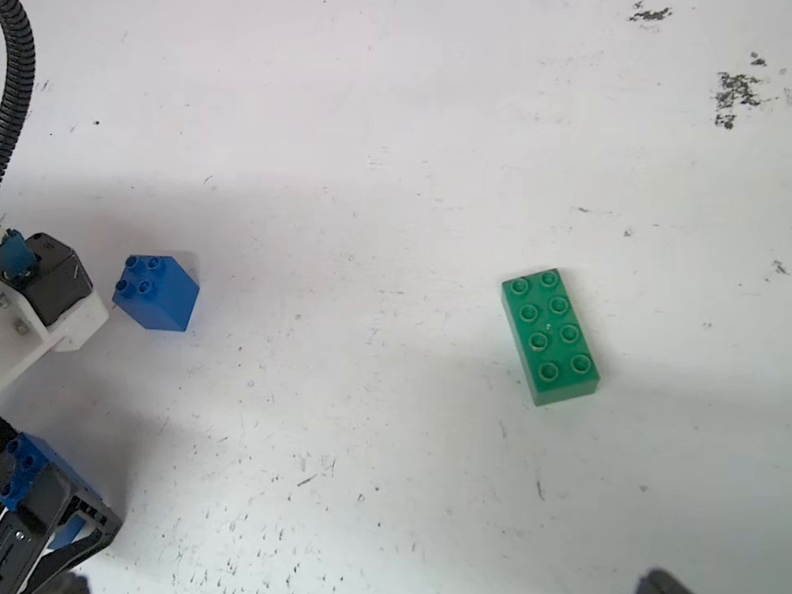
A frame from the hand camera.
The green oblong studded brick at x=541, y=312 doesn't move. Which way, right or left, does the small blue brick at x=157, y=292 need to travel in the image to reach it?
right
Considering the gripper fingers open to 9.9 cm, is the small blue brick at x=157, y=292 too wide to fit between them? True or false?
false
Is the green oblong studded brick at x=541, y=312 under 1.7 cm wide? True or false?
false
